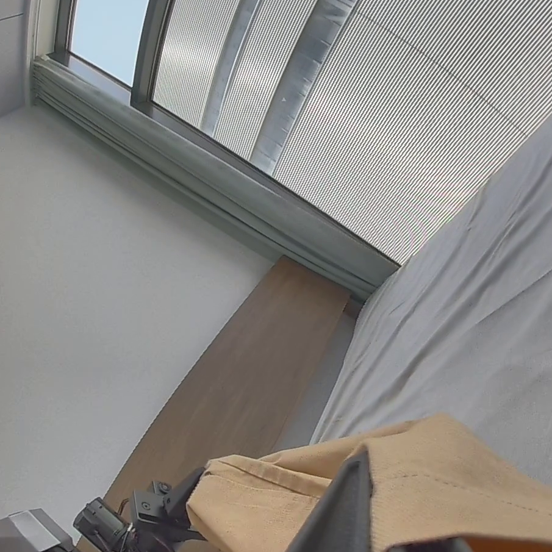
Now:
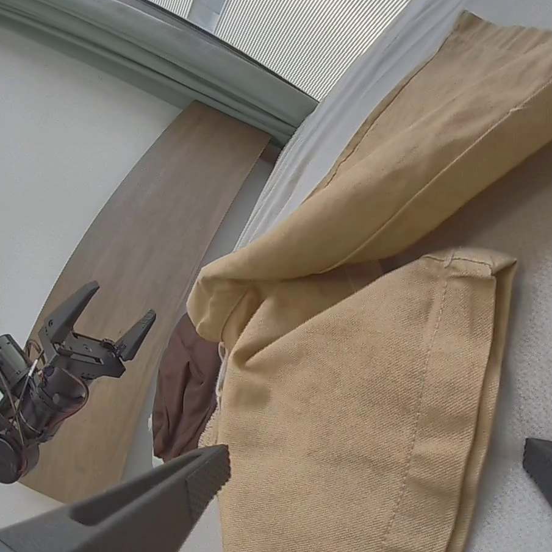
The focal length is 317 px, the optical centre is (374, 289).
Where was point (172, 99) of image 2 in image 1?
[263, 252]
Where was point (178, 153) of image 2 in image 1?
[271, 307]
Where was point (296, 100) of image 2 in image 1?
[377, 263]
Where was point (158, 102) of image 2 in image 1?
[250, 253]
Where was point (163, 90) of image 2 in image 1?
[255, 243]
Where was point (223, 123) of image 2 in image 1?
[309, 279]
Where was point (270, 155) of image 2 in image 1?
[351, 309]
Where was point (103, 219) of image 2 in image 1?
[203, 365]
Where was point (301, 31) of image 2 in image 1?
[382, 203]
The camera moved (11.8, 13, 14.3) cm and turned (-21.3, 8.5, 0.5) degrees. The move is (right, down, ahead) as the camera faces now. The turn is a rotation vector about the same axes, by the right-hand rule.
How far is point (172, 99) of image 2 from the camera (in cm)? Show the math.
In image 1: (263, 252)
Lens distortion: too large to triangulate
Depth by eye ≈ 112.2 cm
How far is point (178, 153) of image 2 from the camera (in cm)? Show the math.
In image 1: (271, 307)
Lens distortion: too large to triangulate
Depth by eye ≈ 103.7 cm
